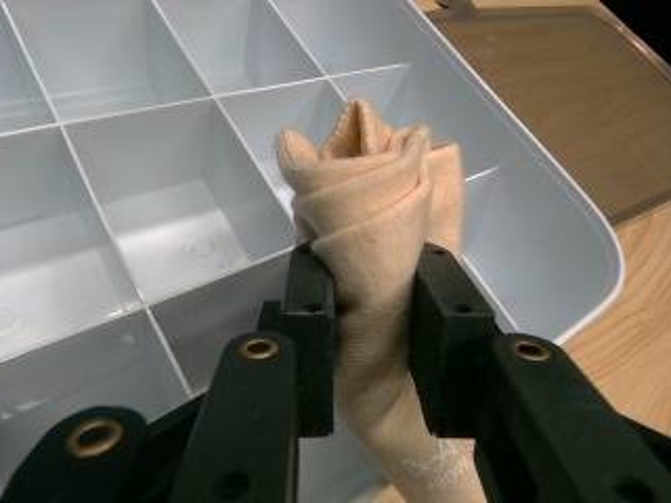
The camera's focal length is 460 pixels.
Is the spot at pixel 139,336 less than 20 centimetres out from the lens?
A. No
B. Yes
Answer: B
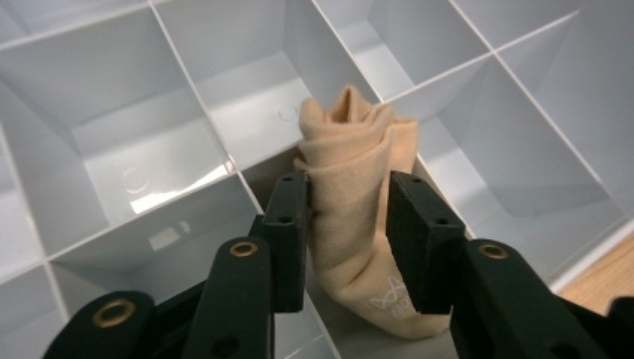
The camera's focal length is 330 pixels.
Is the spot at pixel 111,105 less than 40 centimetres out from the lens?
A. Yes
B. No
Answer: A
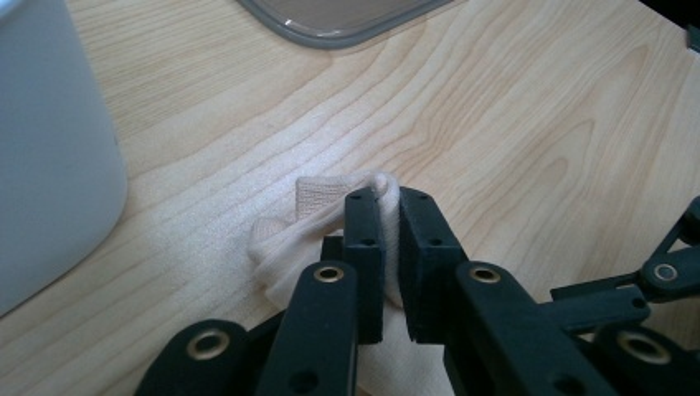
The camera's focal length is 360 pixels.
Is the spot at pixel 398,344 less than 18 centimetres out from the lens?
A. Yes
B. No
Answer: A
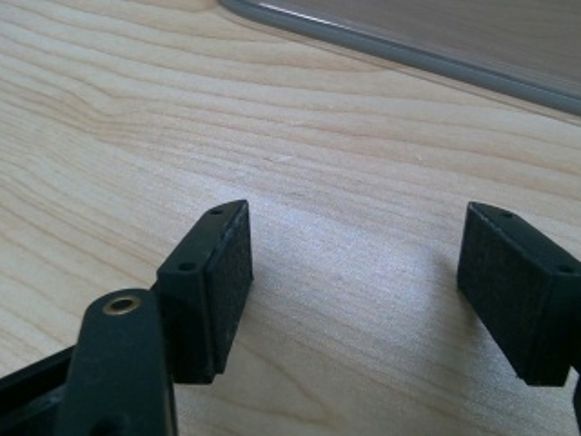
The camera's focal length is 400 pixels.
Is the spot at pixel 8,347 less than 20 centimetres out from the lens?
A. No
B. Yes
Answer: B
